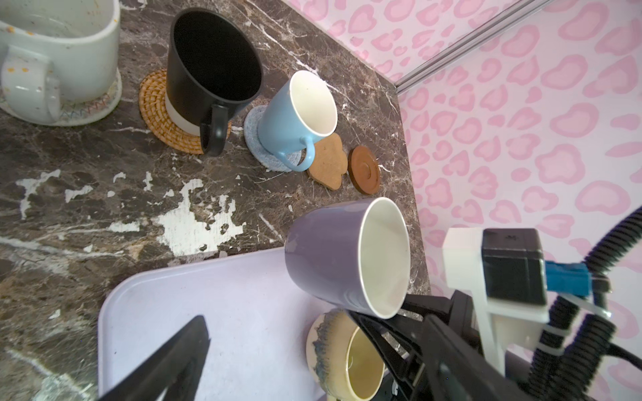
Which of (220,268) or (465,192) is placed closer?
(220,268)

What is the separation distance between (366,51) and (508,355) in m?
0.712

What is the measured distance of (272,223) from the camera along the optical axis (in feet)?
1.123

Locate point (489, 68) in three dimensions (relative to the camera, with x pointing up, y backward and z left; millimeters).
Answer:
(344, -625, -492)

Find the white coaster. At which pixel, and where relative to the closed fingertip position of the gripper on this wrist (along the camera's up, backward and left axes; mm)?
(87, 113), offset (132, -128, 222)

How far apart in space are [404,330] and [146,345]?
241 millimetres

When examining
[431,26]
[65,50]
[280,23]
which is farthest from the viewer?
[431,26]

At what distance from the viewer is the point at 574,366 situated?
122mm

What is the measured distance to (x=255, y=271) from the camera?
1.007ft

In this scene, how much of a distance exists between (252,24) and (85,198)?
0.359 metres

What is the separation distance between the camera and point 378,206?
19.5 cm

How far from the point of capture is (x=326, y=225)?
0.183 metres

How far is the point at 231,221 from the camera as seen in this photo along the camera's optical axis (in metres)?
0.302

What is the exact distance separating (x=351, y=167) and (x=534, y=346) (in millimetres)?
385

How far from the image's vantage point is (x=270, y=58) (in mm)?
408

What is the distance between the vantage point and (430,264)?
2.372ft

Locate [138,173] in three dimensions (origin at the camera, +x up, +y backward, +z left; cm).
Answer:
(2.8, -24.5, 19.0)

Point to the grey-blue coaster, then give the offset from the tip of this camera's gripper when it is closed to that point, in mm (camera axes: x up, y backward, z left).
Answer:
(253,128), offset (155, -252, 90)

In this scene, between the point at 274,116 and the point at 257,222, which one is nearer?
the point at 274,116
